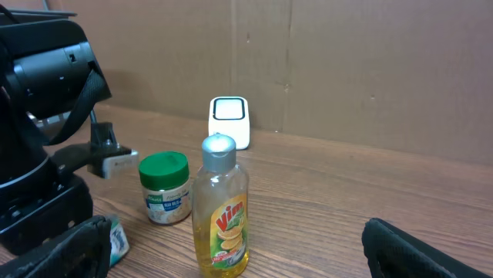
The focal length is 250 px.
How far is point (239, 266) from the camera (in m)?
0.27
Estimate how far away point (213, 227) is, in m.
0.24
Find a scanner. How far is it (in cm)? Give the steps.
Position in the image: (229, 120)
Edge pixels: (208, 123), (249, 123)
Apparent span = 249 - 208 = 41 px
True span ≈ 9.1 cm
Distance from the camera = focal length × true span / apparent span = 250 × 9.1 / 41 = 55.5 cm
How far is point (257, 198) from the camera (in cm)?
40.8
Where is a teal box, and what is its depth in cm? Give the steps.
Position in the image: (116, 239)
Edge pixels: (119, 220), (119, 260)
Apparent span = 260 - 220 = 40 px
True span ≈ 4.6 cm
Distance from the camera = focal length × true span / apparent span = 250 × 4.6 / 40 = 28.8 cm
